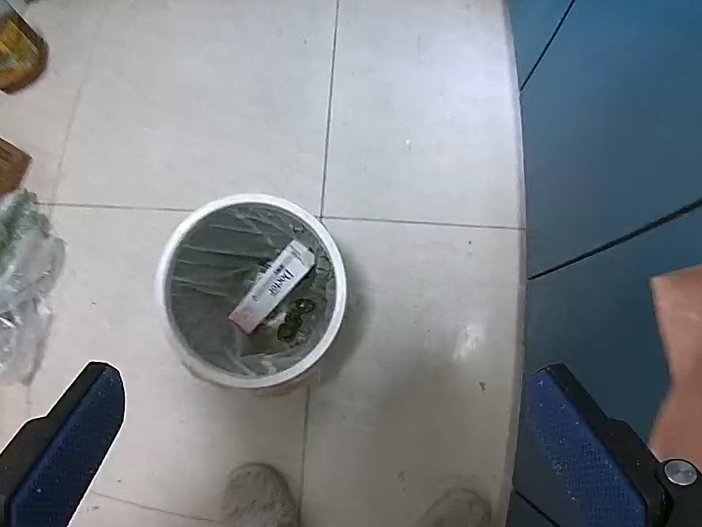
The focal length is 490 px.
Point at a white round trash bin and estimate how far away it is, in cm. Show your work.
Location: (175, 316)
Edges: (226, 197), (282, 387)
Apparent size = √((282 - 226)² + (387 - 197)²) = 198 px
True size ≈ 25.4 cm
Distance = focal length · true size / apparent size = 490 · 25.4 / 198 = 62.9 cm
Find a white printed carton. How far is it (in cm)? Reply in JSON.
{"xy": [272, 286], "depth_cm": 74.2}
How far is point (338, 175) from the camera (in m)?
0.910
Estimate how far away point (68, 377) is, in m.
0.858
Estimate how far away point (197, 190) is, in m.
0.925
